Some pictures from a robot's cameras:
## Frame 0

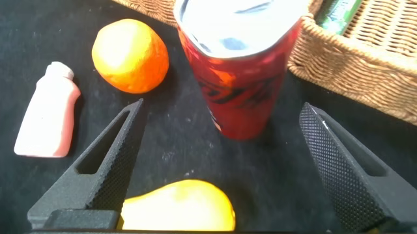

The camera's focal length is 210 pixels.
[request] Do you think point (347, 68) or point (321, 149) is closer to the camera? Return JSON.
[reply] {"value": "point (321, 149)"}
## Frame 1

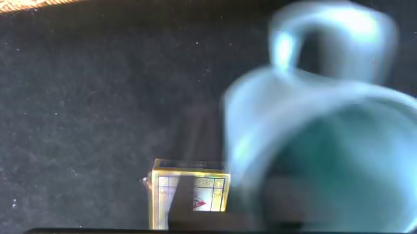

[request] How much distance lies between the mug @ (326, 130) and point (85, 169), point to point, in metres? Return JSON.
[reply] {"value_m": 0.200}
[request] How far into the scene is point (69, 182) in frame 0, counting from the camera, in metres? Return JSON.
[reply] {"value_m": 0.074}
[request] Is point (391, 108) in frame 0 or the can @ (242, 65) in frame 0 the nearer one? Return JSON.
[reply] {"value": "can @ (242, 65) in frame 0"}
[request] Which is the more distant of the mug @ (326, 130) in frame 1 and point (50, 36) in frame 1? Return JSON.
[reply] {"value": "mug @ (326, 130) in frame 1"}
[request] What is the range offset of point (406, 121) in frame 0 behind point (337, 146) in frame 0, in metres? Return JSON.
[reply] {"value_m": 0.103}
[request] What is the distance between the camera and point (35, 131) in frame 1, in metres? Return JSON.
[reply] {"value_m": 0.162}
